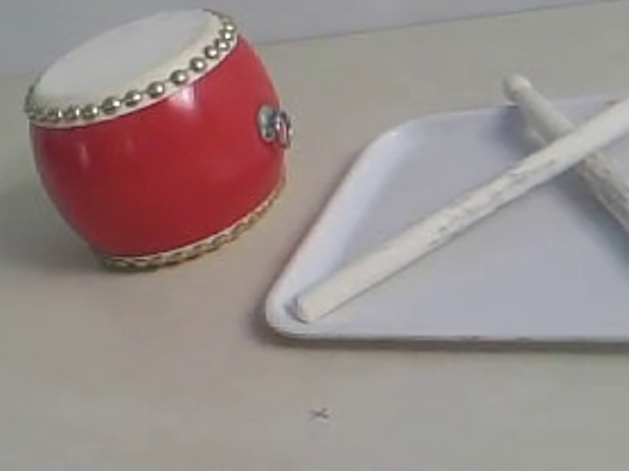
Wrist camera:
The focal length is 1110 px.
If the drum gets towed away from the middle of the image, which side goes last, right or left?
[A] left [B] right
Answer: B
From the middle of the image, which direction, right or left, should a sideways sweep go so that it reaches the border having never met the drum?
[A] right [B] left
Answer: A
